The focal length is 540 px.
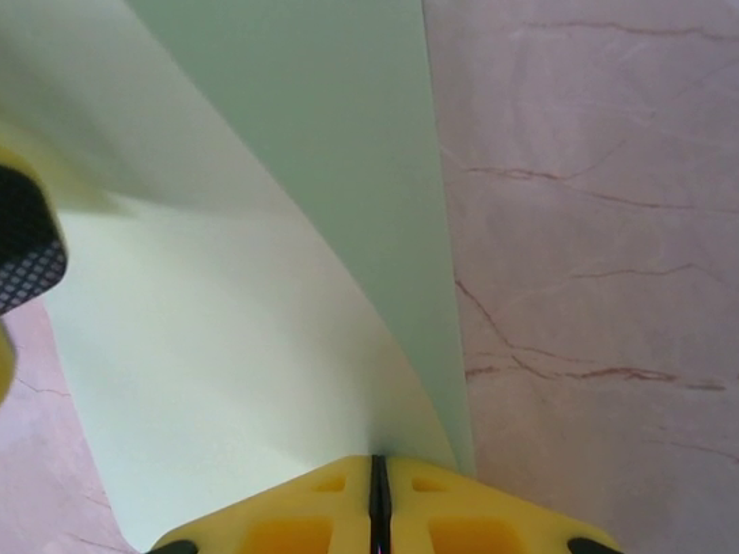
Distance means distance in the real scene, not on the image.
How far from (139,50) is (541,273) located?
0.069 meters

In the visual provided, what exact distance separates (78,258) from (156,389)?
0.100 feet

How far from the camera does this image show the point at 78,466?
13.8 centimetres

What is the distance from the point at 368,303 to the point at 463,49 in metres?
0.037

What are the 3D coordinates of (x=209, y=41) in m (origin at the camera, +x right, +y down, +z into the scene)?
(-0.023, -0.034, 0.077)

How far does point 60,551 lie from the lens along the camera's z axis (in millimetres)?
161

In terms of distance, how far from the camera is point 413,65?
67 mm

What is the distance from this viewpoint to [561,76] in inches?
2.38

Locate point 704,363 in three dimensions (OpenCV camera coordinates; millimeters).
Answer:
(41, 10, 64)

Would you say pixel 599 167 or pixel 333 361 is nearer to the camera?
pixel 599 167

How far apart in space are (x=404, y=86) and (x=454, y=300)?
0.030 m

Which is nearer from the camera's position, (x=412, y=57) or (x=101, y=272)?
(x=412, y=57)

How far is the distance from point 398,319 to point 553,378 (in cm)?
2.3

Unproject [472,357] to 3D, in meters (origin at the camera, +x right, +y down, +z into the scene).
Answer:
(0.015, 0.012, 0.077)

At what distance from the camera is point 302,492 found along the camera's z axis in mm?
75

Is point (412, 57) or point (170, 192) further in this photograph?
point (170, 192)

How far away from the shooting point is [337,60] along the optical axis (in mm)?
71

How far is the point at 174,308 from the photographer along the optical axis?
0.321 feet

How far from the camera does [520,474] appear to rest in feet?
0.264

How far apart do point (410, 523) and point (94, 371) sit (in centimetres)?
8.5

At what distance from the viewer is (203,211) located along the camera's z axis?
0.088 meters
